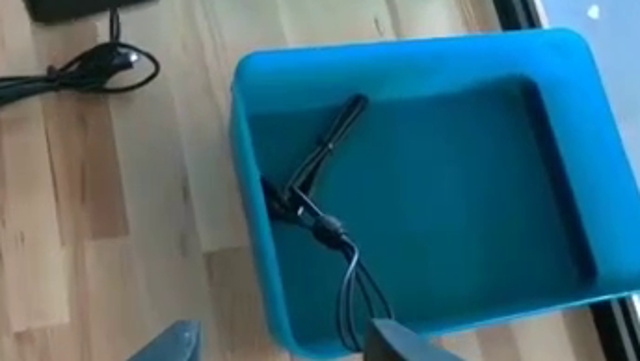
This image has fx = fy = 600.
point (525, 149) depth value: 49.4 cm.
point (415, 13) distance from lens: 50.7 cm.
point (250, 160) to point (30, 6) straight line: 15.4 cm.
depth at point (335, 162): 43.9 cm.
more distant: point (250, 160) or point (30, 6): Point (250, 160).
